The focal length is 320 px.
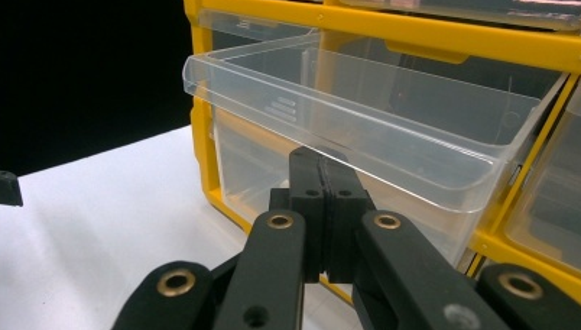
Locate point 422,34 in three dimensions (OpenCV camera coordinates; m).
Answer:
(0.063, -0.062, 0.149)

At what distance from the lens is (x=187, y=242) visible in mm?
306

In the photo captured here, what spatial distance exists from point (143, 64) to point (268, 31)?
0.759 m

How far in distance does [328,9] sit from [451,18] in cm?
6.5

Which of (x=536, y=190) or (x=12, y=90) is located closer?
(x=536, y=190)

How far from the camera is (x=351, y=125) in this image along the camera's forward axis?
9.6cm

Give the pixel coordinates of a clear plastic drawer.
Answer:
(346, 128)

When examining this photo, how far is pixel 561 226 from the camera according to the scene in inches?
5.50

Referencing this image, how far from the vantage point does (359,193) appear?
0.085m

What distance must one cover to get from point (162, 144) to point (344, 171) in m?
0.426

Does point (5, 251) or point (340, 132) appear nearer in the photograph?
point (340, 132)

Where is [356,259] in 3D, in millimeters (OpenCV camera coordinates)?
(17, 25, 82)

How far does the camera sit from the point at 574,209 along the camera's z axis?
135mm

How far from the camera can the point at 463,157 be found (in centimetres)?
7.7

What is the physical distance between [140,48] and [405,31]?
2.779 ft

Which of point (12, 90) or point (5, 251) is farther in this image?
point (12, 90)

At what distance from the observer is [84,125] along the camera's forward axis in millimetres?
787

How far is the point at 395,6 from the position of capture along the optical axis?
160mm
